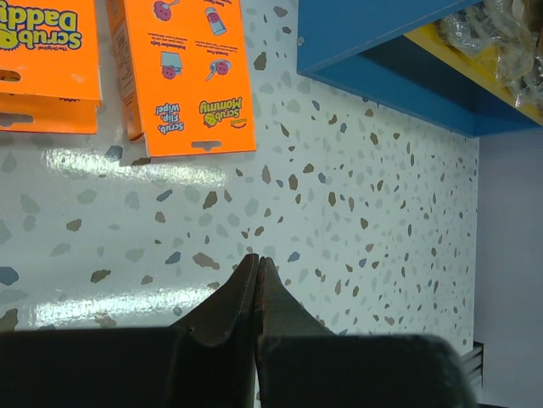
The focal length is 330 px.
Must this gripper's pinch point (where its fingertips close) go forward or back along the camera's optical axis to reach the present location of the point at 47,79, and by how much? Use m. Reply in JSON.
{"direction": "forward", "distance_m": 0.023}

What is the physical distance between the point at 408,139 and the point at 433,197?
13.2cm

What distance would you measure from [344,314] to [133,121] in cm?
35.8

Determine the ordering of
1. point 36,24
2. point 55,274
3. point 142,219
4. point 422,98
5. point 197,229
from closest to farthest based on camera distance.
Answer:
point 36,24 → point 55,274 → point 142,219 → point 197,229 → point 422,98

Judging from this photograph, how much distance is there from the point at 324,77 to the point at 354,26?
0.083 meters

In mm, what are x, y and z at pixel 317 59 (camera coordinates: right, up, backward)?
(46, 165, -369)

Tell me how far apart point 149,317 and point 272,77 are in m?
0.277

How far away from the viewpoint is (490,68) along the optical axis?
1.103ft

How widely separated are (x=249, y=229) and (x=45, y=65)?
0.745 feet

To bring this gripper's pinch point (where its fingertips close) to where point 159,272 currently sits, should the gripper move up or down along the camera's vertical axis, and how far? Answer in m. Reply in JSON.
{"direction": "down", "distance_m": 0.034}

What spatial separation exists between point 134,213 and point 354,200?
29.6 centimetres

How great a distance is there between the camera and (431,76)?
0.575 metres

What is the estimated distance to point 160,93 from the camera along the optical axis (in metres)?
0.252

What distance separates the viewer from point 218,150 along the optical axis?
28.2 cm

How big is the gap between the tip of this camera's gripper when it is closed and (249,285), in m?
0.043

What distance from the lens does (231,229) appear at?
340 millimetres

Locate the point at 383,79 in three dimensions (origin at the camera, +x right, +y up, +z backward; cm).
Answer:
(15.7, 18.7, -48.6)

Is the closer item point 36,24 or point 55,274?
point 36,24

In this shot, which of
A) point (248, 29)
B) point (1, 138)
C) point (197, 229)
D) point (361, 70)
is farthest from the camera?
point (361, 70)

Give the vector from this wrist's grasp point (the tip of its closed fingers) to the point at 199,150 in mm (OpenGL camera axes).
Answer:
(-55, 71, -123)

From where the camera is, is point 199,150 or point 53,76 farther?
point 199,150

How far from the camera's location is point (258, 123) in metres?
0.360

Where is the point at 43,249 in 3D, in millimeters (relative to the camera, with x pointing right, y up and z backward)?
(-171, -31, -240)

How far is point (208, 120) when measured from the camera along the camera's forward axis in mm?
277

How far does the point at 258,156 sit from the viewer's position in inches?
14.19

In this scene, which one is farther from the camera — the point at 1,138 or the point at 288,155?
the point at 288,155

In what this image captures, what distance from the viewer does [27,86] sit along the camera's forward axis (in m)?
0.166
